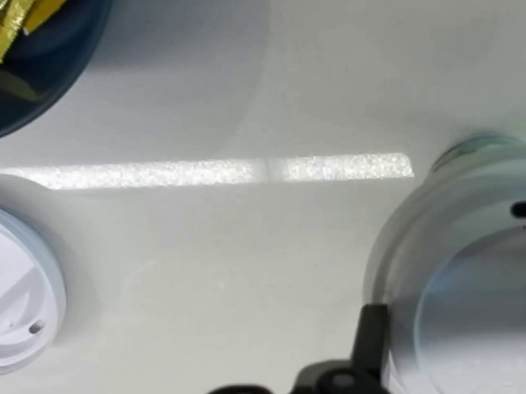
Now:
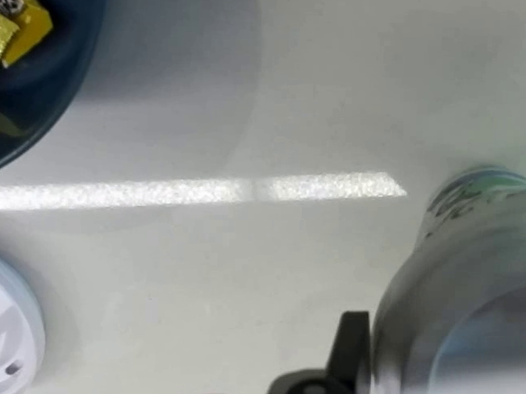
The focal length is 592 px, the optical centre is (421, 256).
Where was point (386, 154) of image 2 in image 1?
[391, 125]
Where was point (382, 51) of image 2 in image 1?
[388, 24]
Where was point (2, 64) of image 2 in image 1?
[22, 31]
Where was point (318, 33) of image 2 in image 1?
[326, 6]
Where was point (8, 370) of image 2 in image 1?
[31, 329]
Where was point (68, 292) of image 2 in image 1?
[87, 255]
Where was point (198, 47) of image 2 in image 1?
[210, 18]
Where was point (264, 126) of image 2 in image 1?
[273, 97]
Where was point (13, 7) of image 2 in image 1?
out of view
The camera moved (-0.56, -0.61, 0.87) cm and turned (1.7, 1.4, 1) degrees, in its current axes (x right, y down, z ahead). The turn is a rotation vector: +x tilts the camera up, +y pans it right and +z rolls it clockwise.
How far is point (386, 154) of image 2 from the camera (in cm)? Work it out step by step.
In image 1: (391, 125)
Lens distortion: small
Without the rotation = (391, 125) rotated by (-1.7, -1.4, -1) degrees = (375, 144)
Shift in x = 375 − 386 = -11 px
Pixels from centre = 375 − 421 = -46 px
Depth = (focal length × move right − pixels from centre × move ahead) ÷ shift = (592 × (-0.56) − (-46) × 0.87) ÷ (-11) = (-331.52 − (-40.02)) ÷ (-11) = -291.5 ÷ (-11) = 26.5 cm
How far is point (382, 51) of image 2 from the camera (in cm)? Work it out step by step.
In image 1: (388, 24)
Lens distortion: small
Without the rotation = (388, 24) rotated by (-1.7, -1.4, -1) degrees = (370, 44)
Shift in x = 370 − 382 = -12 px
Pixels from centre = 370 − 421 = -51 px
Depth = (focal length × move right − pixels from centre × move ahead) ÷ shift = (592 × (-0.56) − (-51) × 0.87) ÷ (-12) = (-331.52 − (-44.37)) ÷ (-12) = -287.15 ÷ (-12) = 23.9 cm
